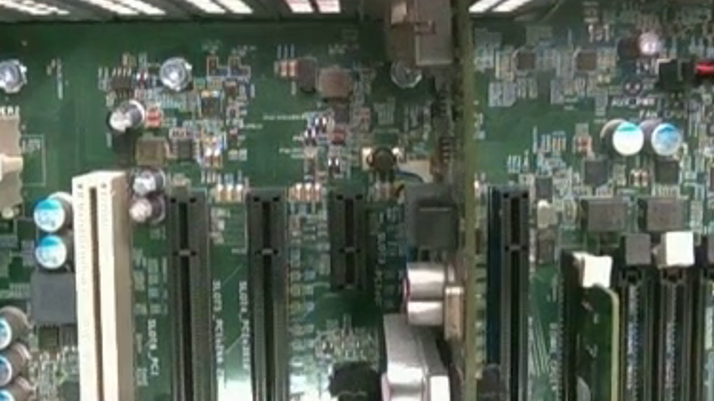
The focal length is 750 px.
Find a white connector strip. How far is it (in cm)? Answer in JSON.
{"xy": [99, 192], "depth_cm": 17.7}
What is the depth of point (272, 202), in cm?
18.9
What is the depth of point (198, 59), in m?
0.19
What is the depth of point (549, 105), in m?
0.19
